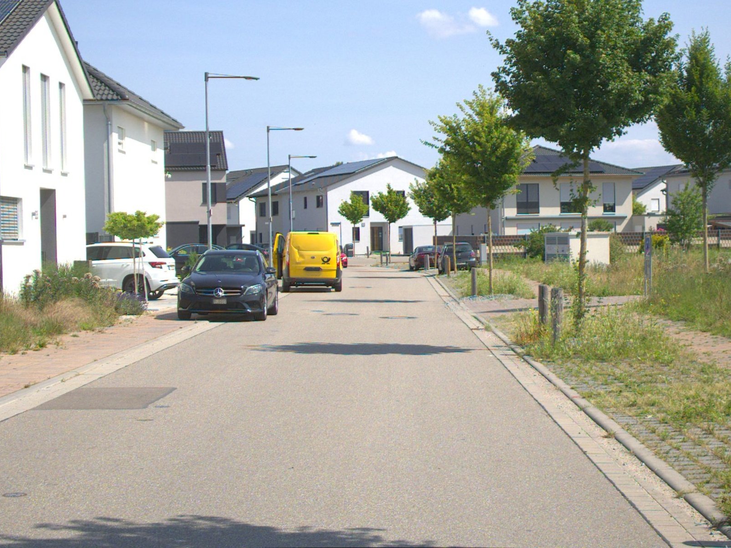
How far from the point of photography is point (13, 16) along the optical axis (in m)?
34.9

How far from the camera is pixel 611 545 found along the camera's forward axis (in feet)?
26.4

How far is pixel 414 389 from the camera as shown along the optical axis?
54.3 ft

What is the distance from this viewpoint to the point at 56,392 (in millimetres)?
16235

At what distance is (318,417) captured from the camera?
1392 centimetres

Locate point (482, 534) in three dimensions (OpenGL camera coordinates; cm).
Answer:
(62, -138, -831)

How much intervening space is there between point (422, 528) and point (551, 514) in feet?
2.87

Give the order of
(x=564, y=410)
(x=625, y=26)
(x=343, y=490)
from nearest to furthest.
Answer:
(x=343, y=490), (x=564, y=410), (x=625, y=26)

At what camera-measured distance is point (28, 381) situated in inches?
684

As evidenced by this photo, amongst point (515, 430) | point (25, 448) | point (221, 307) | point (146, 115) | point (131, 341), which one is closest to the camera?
point (25, 448)

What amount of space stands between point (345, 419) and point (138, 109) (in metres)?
37.3

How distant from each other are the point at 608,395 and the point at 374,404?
2.34m

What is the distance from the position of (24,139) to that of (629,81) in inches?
664

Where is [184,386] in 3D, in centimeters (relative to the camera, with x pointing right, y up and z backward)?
(-197, -121, -1702)

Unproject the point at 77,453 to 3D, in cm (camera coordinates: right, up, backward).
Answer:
(-211, -131, -1147)

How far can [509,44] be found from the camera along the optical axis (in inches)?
895

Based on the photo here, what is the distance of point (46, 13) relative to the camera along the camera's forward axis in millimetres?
35927

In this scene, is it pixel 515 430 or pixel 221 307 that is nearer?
pixel 515 430

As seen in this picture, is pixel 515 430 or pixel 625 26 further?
pixel 625 26

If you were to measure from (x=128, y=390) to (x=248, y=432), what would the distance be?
3890 millimetres

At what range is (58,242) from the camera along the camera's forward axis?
127 ft

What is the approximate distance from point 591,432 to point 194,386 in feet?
18.1

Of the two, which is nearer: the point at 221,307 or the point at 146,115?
the point at 221,307
